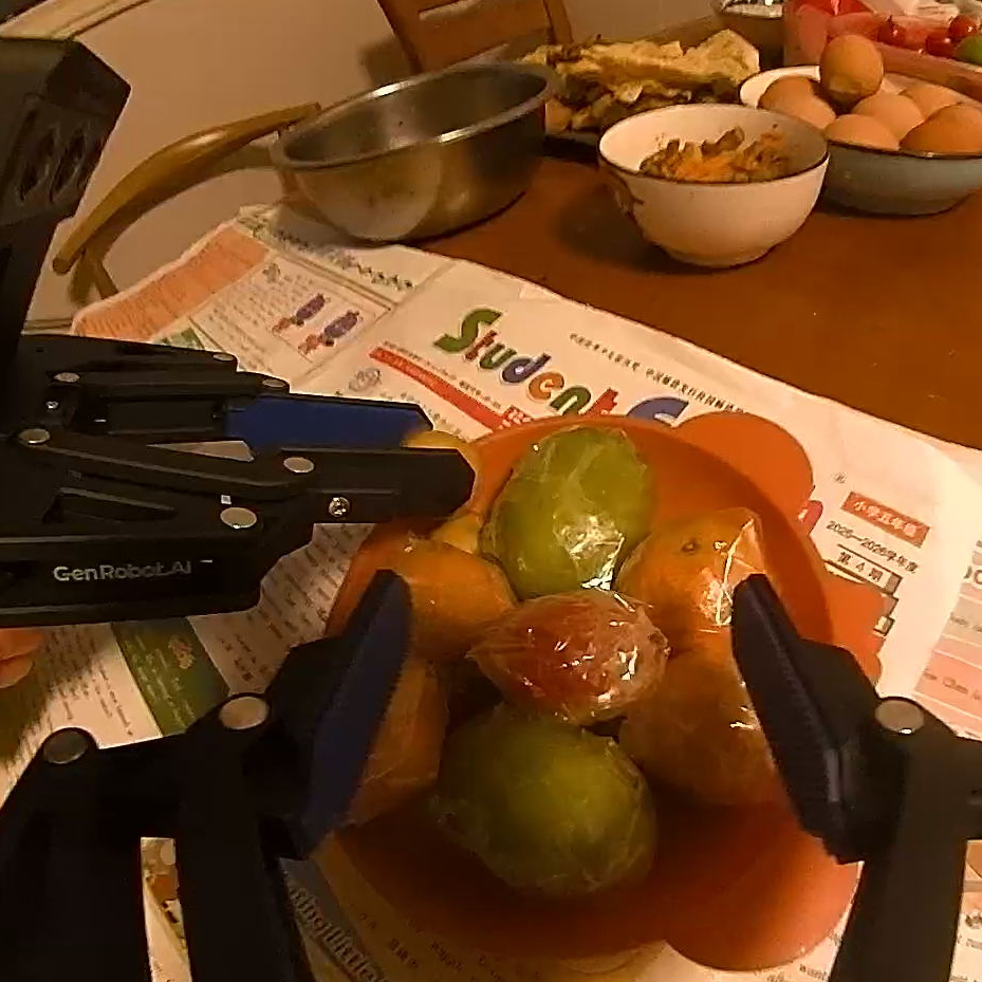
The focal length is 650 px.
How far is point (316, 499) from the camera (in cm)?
13.3
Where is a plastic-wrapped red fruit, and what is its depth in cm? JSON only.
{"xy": [579, 655], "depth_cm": 12.1}
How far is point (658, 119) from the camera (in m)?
0.33
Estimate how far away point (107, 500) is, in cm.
9.5
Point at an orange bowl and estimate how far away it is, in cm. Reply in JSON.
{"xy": [744, 890], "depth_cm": 10.4}
